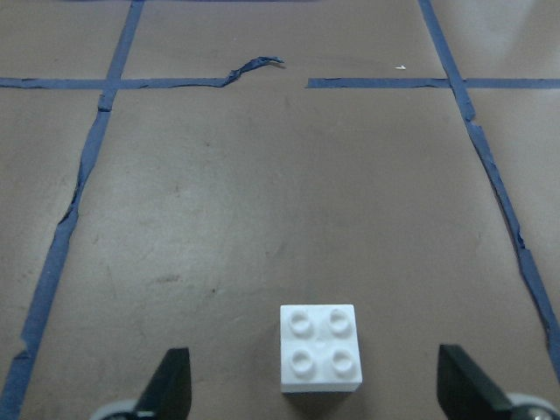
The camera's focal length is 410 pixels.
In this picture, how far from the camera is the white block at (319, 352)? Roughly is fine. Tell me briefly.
The estimated depth of the white block at (319, 352) from the camera is 6 inches.
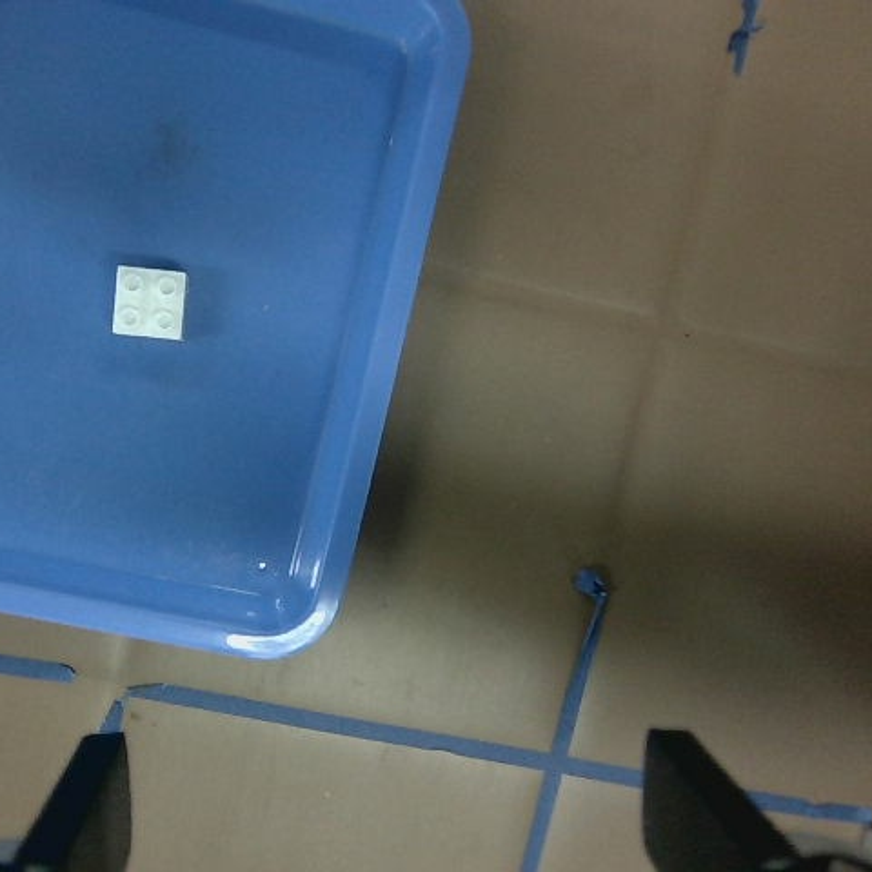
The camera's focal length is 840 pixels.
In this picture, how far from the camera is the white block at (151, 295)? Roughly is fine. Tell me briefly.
The estimated depth of the white block at (151, 295) from the camera is 16 inches.
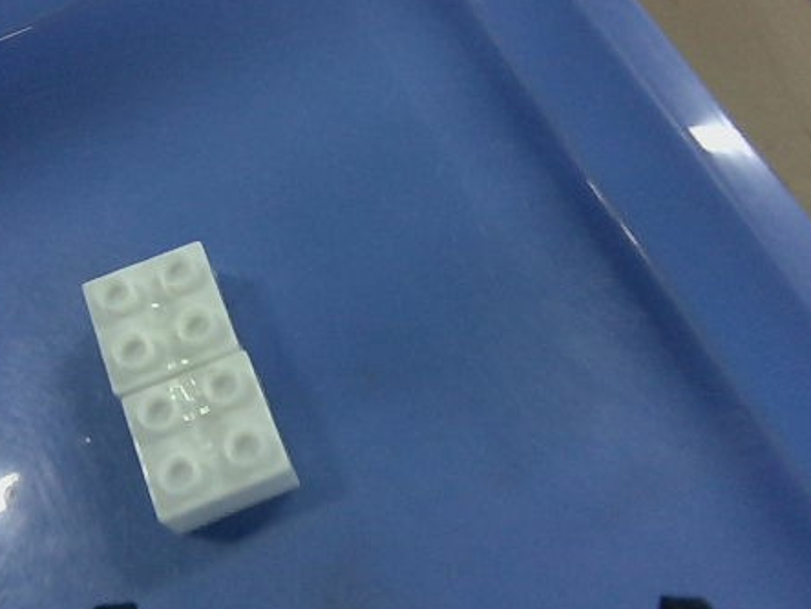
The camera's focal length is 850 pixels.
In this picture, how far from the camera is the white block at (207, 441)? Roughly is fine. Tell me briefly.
The estimated depth of the white block at (207, 441) from the camera is 8 inches.
